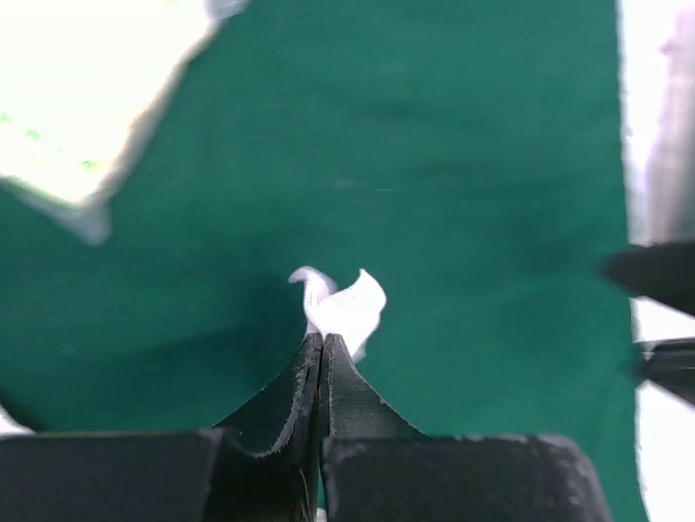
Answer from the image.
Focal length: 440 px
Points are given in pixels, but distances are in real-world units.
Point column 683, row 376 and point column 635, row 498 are 11.3 inches apart.
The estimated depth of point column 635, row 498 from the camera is 14.0 inches.
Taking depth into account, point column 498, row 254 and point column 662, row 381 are 4.8 inches apart.
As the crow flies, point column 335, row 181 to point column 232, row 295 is 2.7 inches.
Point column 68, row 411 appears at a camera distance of 5.9 inches.
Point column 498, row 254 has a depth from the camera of 10.2 inches.
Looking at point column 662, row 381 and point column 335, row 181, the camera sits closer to point column 662, row 381.
